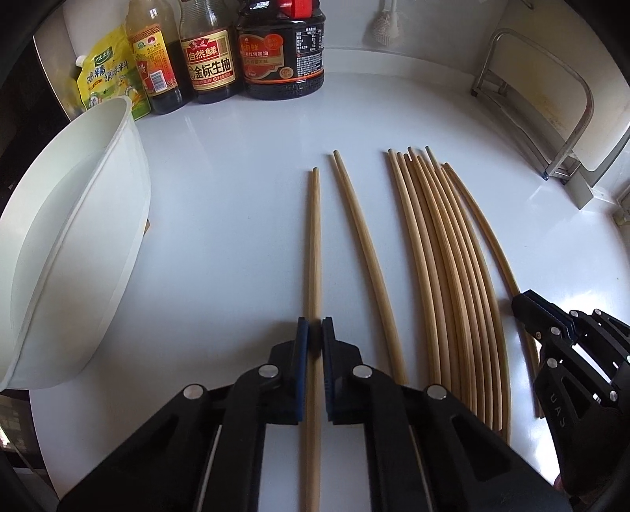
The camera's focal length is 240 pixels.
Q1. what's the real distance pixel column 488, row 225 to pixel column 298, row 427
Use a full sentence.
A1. Measured point to point, pixel column 488, row 225 and pixel column 298, row 427 are 19.8 cm apart.

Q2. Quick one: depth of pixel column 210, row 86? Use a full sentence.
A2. By my estimate, pixel column 210, row 86 is 21.5 cm from the camera.

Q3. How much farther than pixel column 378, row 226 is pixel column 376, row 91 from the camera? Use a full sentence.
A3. Compared with pixel column 378, row 226, pixel column 376, row 91 is farther from the lens by 9.1 cm.

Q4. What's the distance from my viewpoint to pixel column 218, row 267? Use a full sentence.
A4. By my estimate, pixel column 218, row 267 is 14.5 cm from the camera.

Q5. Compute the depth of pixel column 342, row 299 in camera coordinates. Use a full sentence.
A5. The z-distance from the camera to pixel column 342, row 299 is 13.7 cm.

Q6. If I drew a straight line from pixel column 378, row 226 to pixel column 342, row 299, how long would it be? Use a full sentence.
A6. The distance of pixel column 378, row 226 from pixel column 342, row 299 is about 5.8 cm.

